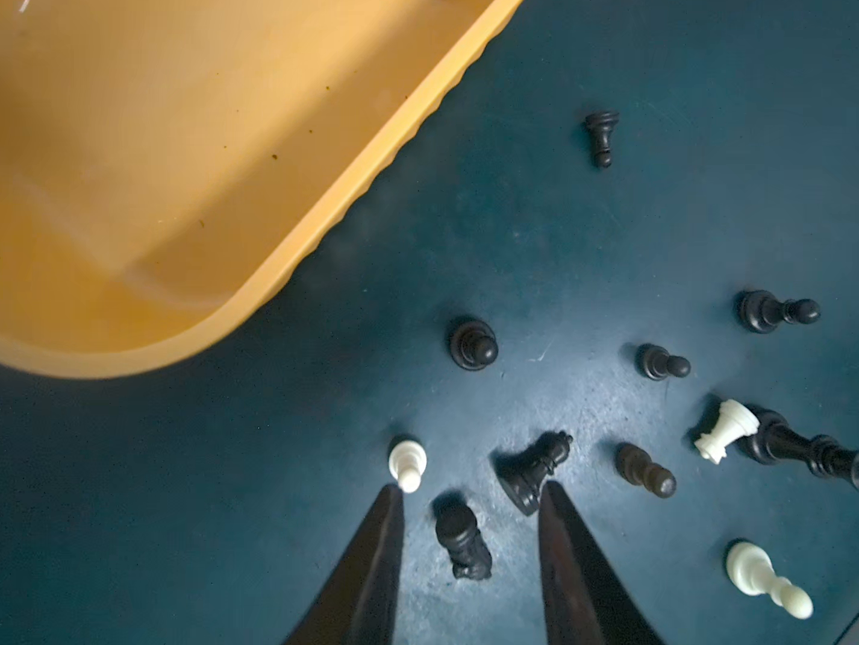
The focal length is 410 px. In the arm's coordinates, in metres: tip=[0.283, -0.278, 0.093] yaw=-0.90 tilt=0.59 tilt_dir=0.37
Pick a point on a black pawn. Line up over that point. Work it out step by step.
Black pawn: at (602, 120)
Spot straight below the gripper: (434, 428)
Offset right in the picture ≈ 0.076 m
Offset up in the picture ≈ 0.130 m
Picture right, in the arm's axes = (cos(yaw), sin(yaw)) = (cos(-0.90), sin(-0.90)) = (0.622, -0.783)
Picture up, in the arm's axes = (-sin(yaw), cos(yaw)) = (0.783, 0.622)
Move = offset right · picture right + offset up · picture up = 0.076 · (0.622, -0.783) + 0.130 · (0.783, 0.622) = (0.149, 0.021) m
Target = tip + move = (0.283, -0.278) + (0.149, 0.021) = (0.432, -0.257) m
Distance to move = √(0.149² + 0.021²) = 0.150 m
Lined up already (within 0.02 m)? 0.150 ≥ 0.02, so no
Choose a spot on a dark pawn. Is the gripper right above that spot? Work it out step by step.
Dark pawn: at (762, 311)
Spot straight below the gripper: (434, 428)
Offset right in the picture ≈ 0.161 m
Offset up in the picture ≈ 0.047 m
Picture right, in the arm's axes = (cos(yaw), sin(yaw)) = (cos(-0.90), sin(-0.90)) = (0.622, -0.783)
Picture up, in the arm's axes = (-sin(yaw), cos(yaw)) = (0.783, 0.622)
Move = offset right · picture right + offset up · picture up = 0.161 · (0.622, -0.783) + 0.047 · (0.783, 0.622) = (0.137, -0.097) m
Target = tip + move = (0.283, -0.278) + (0.137, -0.097) = (0.420, -0.375) m
Distance to move = √(0.137² + (-0.097)²) = 0.168 m
Lined up (within 0.02 m)? 0.168 ≥ 0.02, so no
